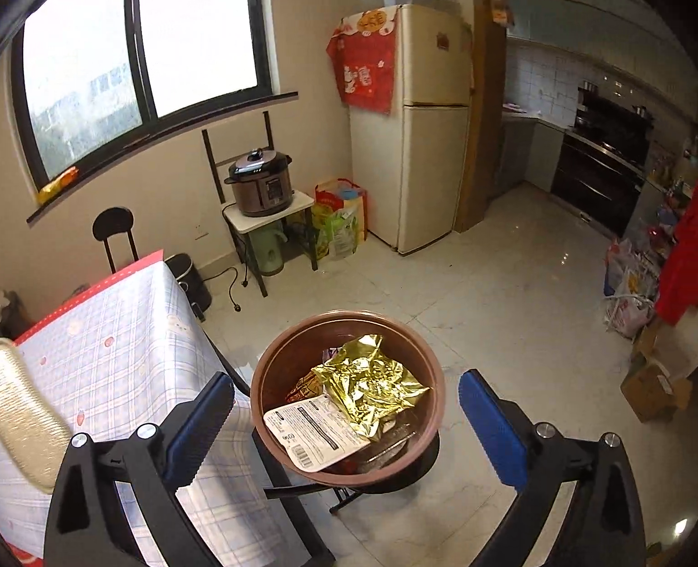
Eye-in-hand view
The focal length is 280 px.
**Question:** Check which of point (260, 106) and point (549, 221) is farther from the camera.
**Answer:** point (549, 221)

**Question:** Depth of point (129, 213) from the viewer?
**Answer:** 77.4 centimeters

**Question:** depth check: point (477, 232) vs point (229, 348), which is farther
**Answer:** point (477, 232)

**Question:** Checking: how far is point (262, 75) from my camera right now?
**Answer:** 117.8 centimeters

